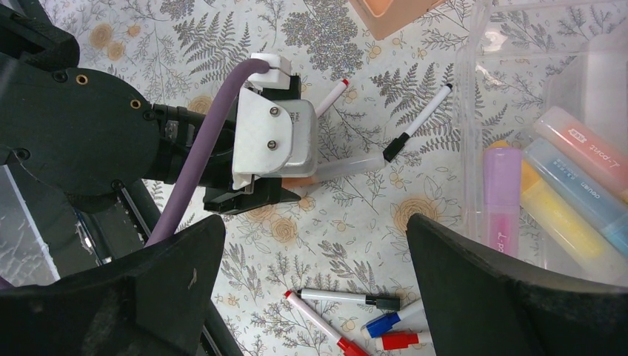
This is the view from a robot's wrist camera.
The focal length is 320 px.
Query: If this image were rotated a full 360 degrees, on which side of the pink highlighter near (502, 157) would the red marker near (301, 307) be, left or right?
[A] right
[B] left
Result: B
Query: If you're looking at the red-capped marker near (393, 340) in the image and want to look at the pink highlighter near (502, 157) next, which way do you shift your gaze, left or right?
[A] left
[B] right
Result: B
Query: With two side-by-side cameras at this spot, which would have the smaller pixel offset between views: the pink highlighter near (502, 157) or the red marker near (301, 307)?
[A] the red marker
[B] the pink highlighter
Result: A
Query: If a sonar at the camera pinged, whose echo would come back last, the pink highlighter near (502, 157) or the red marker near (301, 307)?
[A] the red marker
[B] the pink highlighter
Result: A
